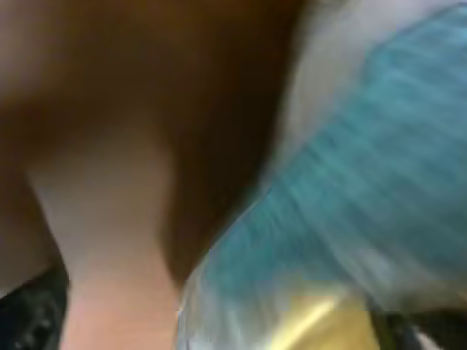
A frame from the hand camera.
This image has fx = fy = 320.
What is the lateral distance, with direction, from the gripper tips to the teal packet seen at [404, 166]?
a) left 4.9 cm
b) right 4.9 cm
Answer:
b
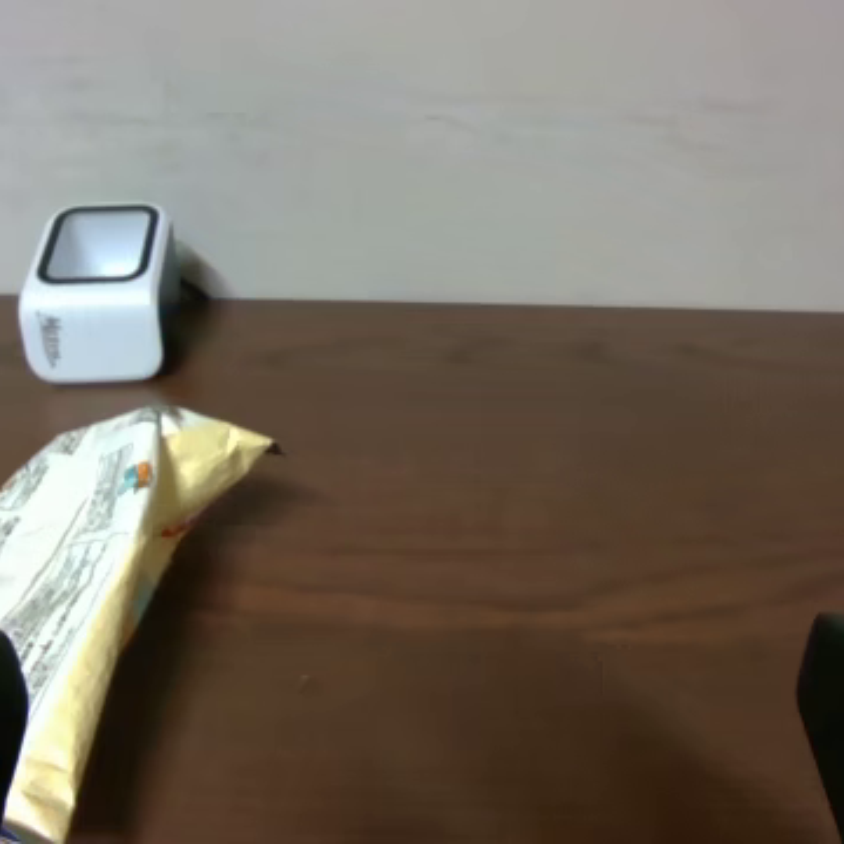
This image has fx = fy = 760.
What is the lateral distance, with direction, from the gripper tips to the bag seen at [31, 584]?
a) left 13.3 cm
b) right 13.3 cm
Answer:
a
